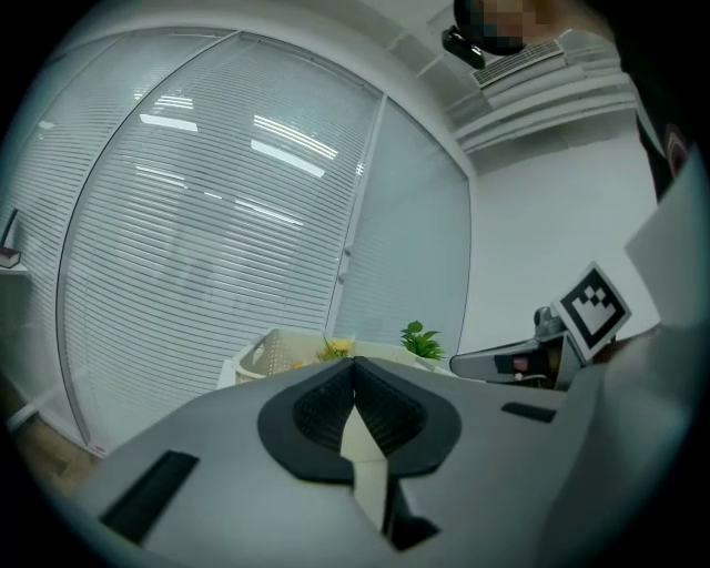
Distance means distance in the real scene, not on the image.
the spot at [417, 288] → the spot at [456, 150] length - 60.0 in
the spot at [442, 244] → the spot at [242, 269] length - 41.3 in
the spot at [303, 347] → the spot at [273, 179] length - 21.3 in
depth of the spot at [242, 269] - 17.6 in
the spot at [381, 345] depth (from camera) - 17.4 in
